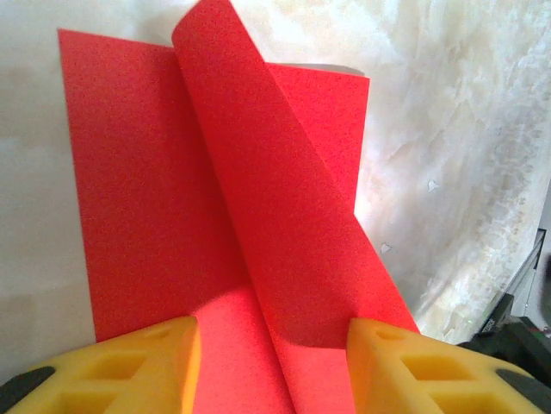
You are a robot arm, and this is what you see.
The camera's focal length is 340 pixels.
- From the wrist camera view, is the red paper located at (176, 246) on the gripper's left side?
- Yes
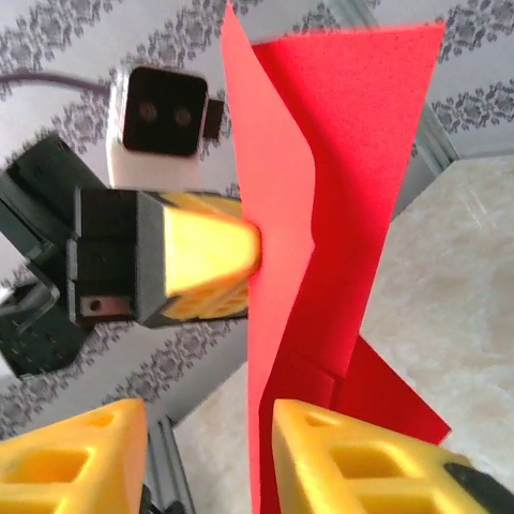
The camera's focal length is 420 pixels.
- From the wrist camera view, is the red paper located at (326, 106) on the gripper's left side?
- No
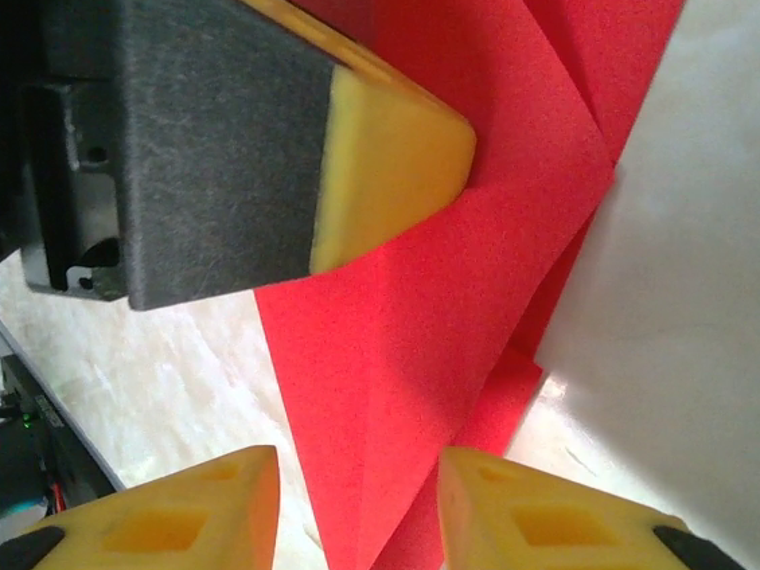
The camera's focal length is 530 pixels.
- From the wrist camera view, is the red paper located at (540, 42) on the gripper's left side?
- No
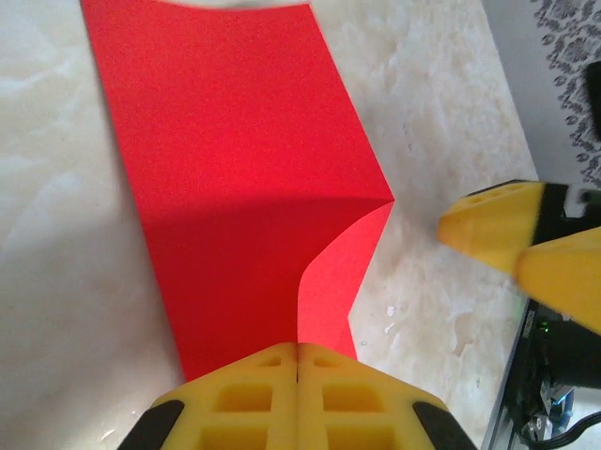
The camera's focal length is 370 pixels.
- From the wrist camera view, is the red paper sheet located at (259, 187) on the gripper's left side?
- Yes
